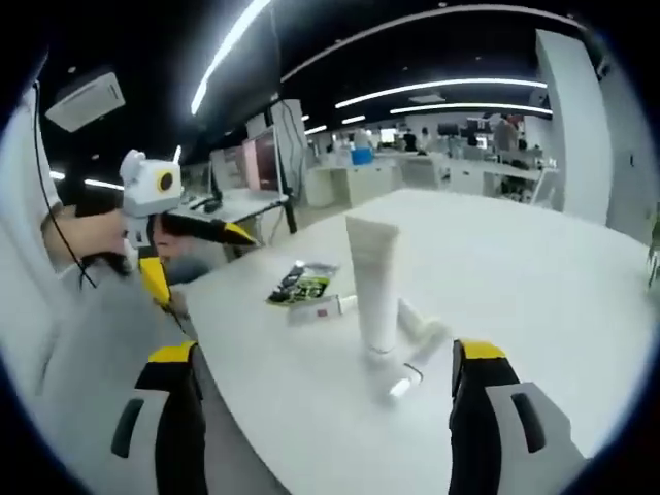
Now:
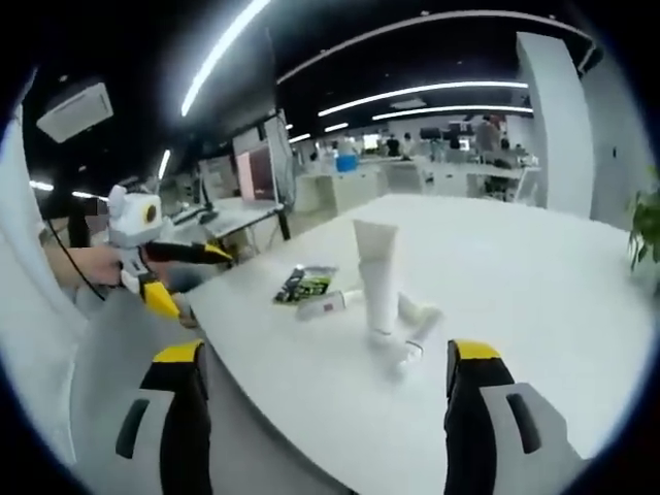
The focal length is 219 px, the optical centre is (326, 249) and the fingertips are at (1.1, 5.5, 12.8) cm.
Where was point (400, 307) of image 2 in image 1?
[401, 320]
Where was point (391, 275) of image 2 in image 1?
[389, 284]
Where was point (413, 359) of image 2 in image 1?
[411, 386]
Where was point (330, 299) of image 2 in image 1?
[325, 304]
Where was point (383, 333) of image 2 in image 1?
[378, 352]
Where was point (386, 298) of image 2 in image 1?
[383, 311]
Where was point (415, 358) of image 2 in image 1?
[413, 384]
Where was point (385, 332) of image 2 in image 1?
[380, 351]
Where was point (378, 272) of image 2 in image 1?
[374, 280]
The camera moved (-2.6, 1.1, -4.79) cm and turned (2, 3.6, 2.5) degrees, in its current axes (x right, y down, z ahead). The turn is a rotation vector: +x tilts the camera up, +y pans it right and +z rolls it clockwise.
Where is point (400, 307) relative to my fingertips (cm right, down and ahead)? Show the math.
Match in image 1: (401, 320)
Lens distortion: small
Corrected for the turn = (401, 320) rotated by (-2, -3.6, -2.5) degrees = (390, 324)
Parallax in y = 324 - 307 = 17 px
Pixels from centre = 324 - 249 = 75 px
Depth = (focal length * move down - pixels from centre * move ahead) / parallax = (219 * 1.1 - 75 * (-4.79)) / 17 = (240.9 - (-359.25)) / 17 = 600.15 / 17 = 35.3 cm
Right of the camera ~ 12.8 cm
Down from the camera ~ 10.1 cm
Offset = (right, down, depth) - fingertips = (12.8, 10.1, 35.3) - (1.1, 5.5, 12.8) = (11.7, 4.6, 22.5) cm
Between the fingers? no
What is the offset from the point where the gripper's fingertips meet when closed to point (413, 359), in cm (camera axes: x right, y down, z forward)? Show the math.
Match in image 1: (411, 386)
Lens distortion: too large to triangulate
Depth by eye ~ 26.1 cm
Right of the camera ~ 12.3 cm
Down from the camera ~ 15.5 cm
Offset = (right, down, depth) - fingertips = (12.3, 15.5, 26.1) - (1.1, 5.5, 12.8) = (11.2, 10.0, 13.3) cm
Between the fingers? no
